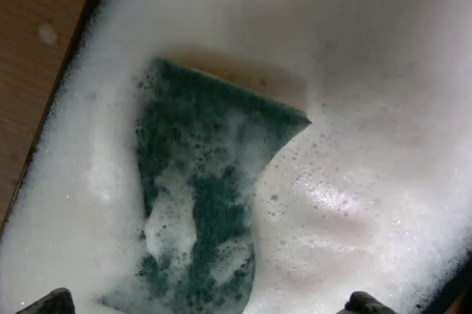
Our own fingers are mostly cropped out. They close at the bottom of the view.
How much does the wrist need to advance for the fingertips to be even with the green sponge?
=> 2.4 inches
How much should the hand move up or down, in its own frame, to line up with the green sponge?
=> up by 0.1 inches
